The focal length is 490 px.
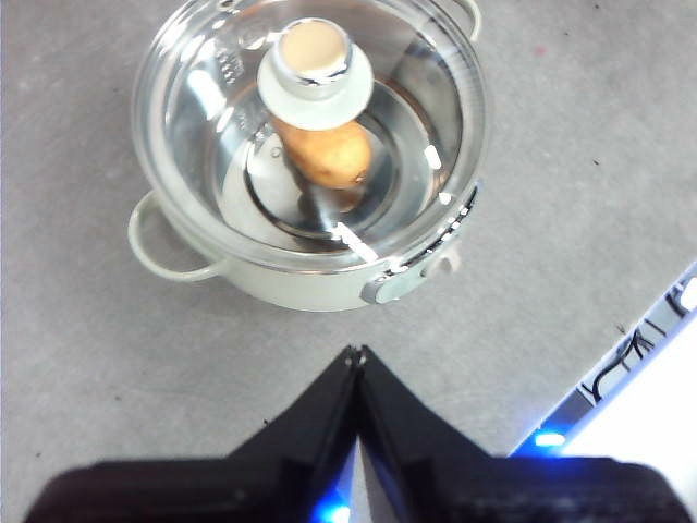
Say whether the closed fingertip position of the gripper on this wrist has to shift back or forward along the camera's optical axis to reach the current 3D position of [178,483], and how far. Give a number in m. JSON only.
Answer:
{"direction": "back", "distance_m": 0.079}

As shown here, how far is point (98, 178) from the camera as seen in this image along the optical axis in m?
0.470

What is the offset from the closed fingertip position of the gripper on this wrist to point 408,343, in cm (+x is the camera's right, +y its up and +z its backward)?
(4.6, -4.5, -30.3)

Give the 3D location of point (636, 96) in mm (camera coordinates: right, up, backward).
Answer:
(283, 168, -503)

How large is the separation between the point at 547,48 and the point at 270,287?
1.276 feet

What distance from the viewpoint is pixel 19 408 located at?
0.414 m

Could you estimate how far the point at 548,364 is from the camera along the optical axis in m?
0.433

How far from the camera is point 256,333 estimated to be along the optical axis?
43.6 cm

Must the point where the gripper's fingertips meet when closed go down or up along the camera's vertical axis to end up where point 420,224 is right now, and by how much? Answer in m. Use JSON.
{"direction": "up", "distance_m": 0.052}

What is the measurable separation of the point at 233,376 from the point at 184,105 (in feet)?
0.731

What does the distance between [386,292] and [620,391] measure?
234 millimetres

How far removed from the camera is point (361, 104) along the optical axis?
300 millimetres

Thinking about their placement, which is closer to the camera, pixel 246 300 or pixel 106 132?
pixel 246 300

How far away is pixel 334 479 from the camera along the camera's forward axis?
9.5 cm

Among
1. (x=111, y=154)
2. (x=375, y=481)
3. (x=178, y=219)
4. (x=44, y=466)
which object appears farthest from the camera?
(x=111, y=154)

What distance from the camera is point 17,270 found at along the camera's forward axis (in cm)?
44.5

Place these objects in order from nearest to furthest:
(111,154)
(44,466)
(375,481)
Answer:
(375,481)
(44,466)
(111,154)

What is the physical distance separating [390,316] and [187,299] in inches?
7.15

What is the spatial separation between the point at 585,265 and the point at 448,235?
191 mm

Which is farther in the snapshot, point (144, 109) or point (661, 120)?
point (661, 120)

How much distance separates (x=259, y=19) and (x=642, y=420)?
449 mm

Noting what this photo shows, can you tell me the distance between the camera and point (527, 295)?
0.449m

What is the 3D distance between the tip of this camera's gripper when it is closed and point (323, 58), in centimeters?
20.9

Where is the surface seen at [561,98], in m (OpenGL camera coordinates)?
(0.206, 0.165, -0.501)

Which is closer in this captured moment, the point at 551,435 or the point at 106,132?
the point at 551,435

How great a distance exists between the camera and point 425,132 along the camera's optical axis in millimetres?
434

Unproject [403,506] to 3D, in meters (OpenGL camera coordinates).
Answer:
(0.007, -0.036, -0.074)
